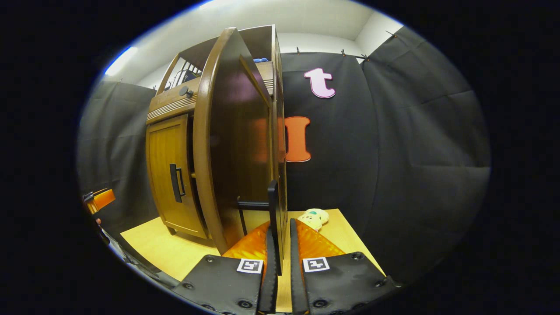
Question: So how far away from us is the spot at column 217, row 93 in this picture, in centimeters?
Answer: Its depth is about 10.9 cm.

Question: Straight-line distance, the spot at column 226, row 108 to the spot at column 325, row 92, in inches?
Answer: Approximately 37.5 in.

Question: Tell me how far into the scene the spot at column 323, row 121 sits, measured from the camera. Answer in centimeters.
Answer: Maybe 87.1 cm.

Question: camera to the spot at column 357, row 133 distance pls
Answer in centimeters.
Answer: About 82.3 cm.

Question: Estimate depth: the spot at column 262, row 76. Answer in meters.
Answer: Its depth is about 0.340 m.

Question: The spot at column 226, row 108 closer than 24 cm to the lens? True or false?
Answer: True.

